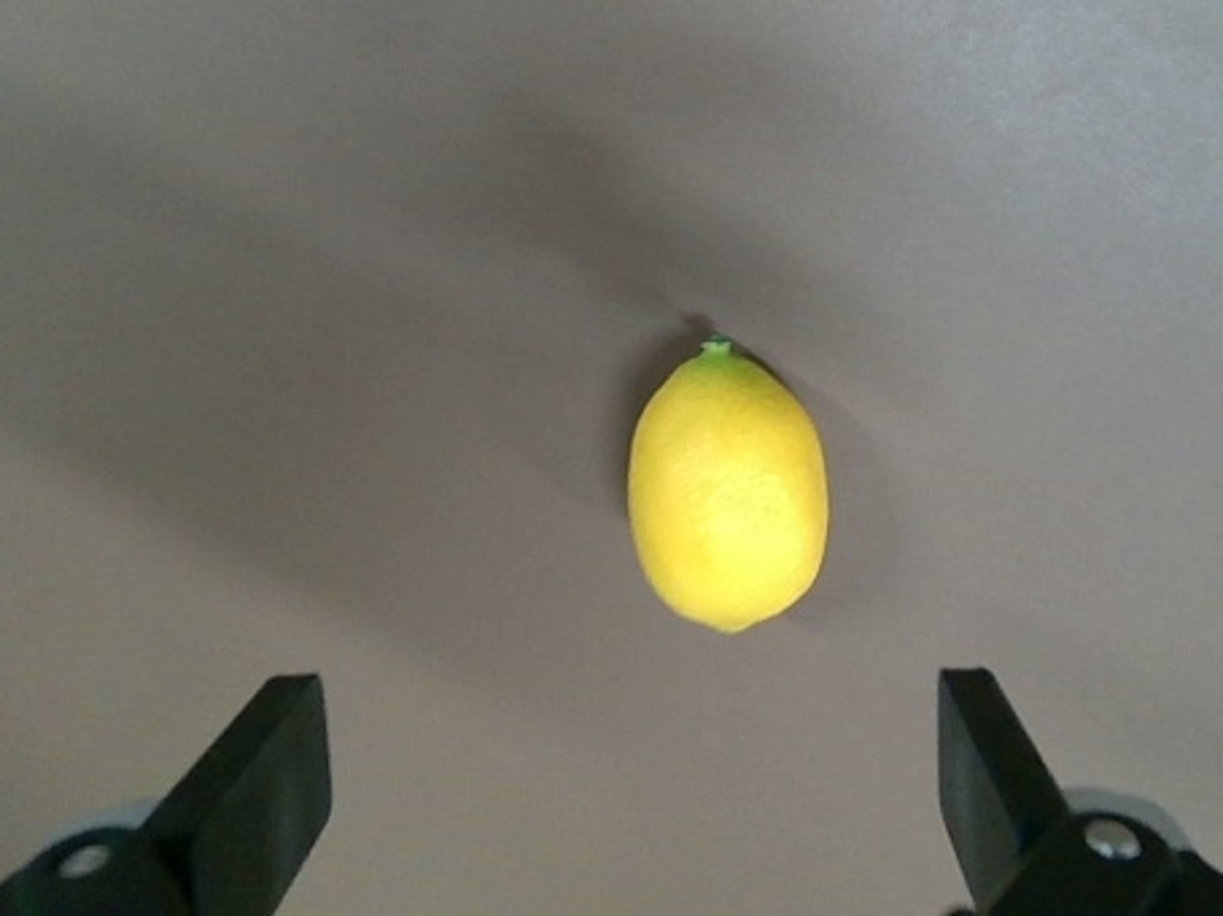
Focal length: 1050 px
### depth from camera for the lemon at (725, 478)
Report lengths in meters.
About 0.298 m.

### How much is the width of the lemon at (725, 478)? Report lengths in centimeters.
Probably around 5.9 cm.

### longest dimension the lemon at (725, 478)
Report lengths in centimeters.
About 8.8 cm.

